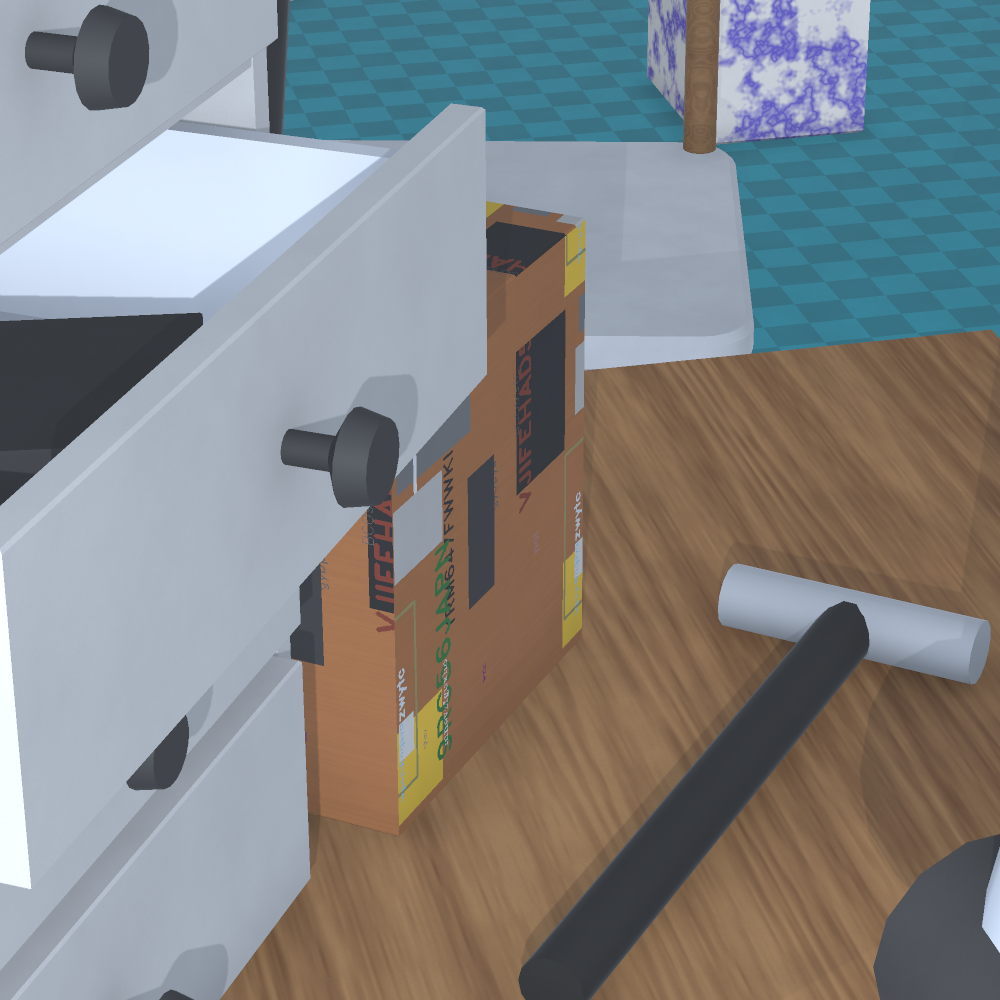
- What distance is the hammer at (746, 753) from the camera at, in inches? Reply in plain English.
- Relative to the camera, the hammer at (746, 753) sits at a depth of 45.6 inches.
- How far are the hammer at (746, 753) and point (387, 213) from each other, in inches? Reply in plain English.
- A straight line from the hammer at (746, 753) to point (387, 213) would be 13.9 inches long.
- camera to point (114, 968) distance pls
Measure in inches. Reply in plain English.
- The depth at point (114, 968) is 37.5 inches.
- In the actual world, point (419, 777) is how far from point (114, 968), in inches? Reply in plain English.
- The estimated distance from point (114, 968) to point (419, 777) is 8.9 inches.
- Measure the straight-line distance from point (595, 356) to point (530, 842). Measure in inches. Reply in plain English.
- The real-world distance between point (595, 356) and point (530, 842) is approximately 44.7 inches.
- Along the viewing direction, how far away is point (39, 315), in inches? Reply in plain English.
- In camera coordinates, point (39, 315) has a depth of 40.4 inches.
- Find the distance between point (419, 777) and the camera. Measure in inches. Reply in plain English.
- The z-distance from the camera to point (419, 777) is 45.5 inches.
